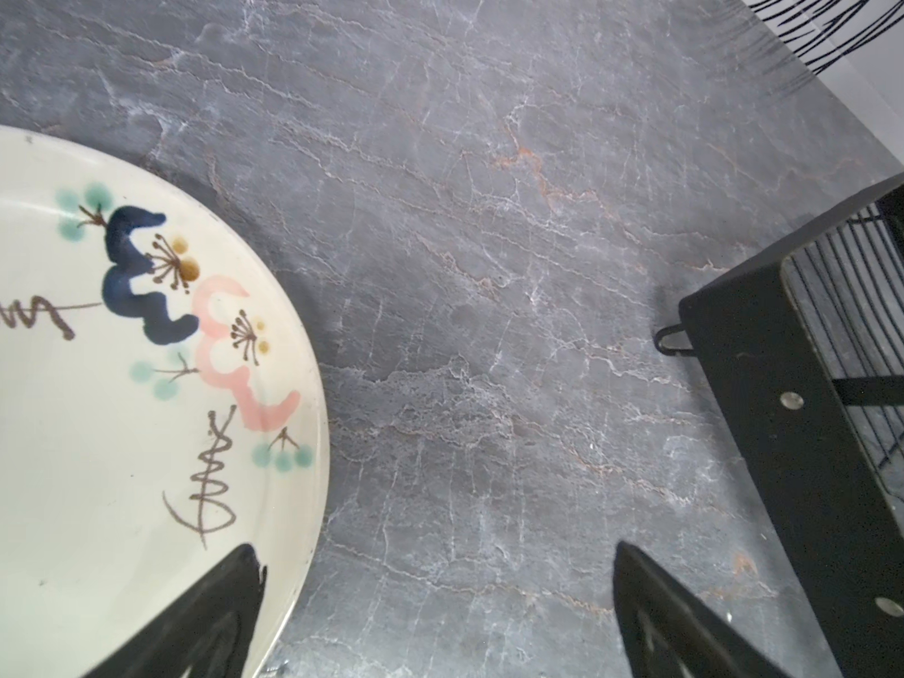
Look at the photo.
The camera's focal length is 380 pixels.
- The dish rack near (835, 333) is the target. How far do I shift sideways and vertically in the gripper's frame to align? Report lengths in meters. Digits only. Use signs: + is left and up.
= [-0.295, -0.033]
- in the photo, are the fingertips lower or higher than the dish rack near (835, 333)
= lower
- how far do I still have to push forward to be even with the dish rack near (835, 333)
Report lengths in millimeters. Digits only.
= 191
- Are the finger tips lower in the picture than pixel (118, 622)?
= no
